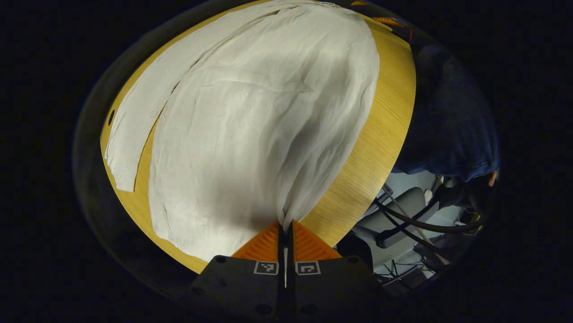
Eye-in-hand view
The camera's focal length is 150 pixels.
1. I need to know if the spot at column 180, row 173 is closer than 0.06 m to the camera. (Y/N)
N.
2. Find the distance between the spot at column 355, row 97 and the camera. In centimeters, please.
Roughly 11.7 cm.
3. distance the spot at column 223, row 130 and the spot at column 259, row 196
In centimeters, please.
Approximately 8.1 cm.
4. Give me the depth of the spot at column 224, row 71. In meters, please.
It's 0.116 m away.
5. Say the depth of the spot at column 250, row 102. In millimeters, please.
Its depth is about 120 mm.
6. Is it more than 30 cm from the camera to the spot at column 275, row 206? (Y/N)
N.
